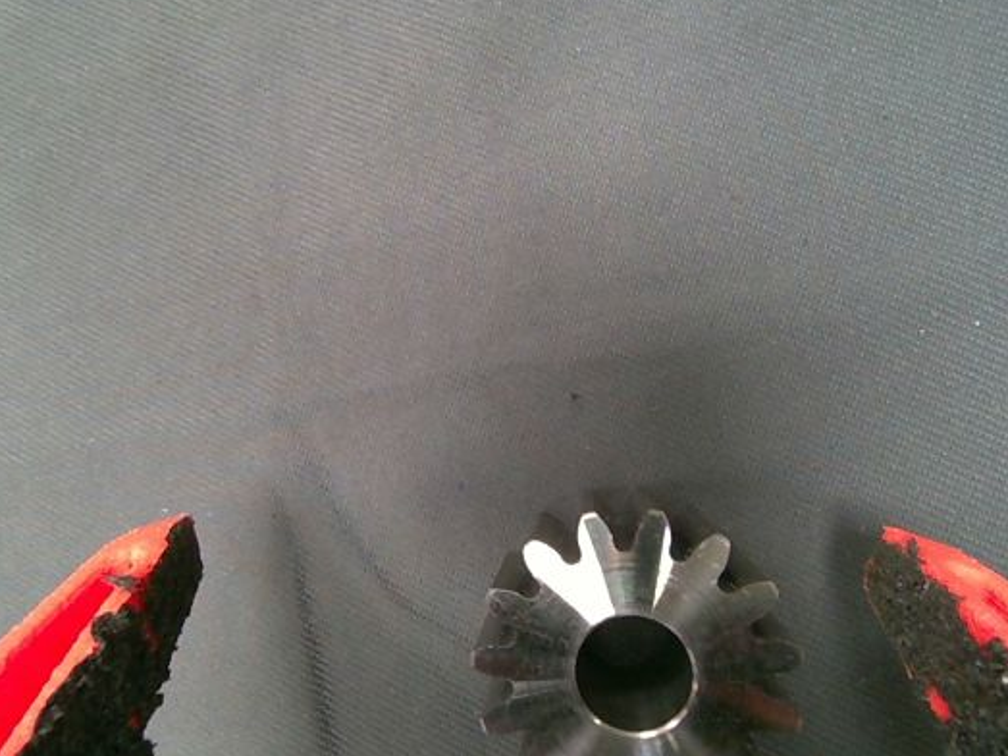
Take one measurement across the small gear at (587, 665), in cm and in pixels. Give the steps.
True size: about 4.1 cm
Edge pixels: (475, 665), (793, 665)
Size in the image = 793 - 475 = 318 px
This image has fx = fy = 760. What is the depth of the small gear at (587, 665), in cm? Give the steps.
Depth = focal length * true size / size in the image = 760 * 4.1 / 318 = 9.8 cm
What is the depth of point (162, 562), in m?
0.09
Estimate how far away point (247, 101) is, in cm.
13.7
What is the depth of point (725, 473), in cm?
12.1
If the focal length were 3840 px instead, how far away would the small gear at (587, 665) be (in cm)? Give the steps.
Depth = focal length * true size / size in the image = 3840 * 4.1 / 318 = 49.5 cm
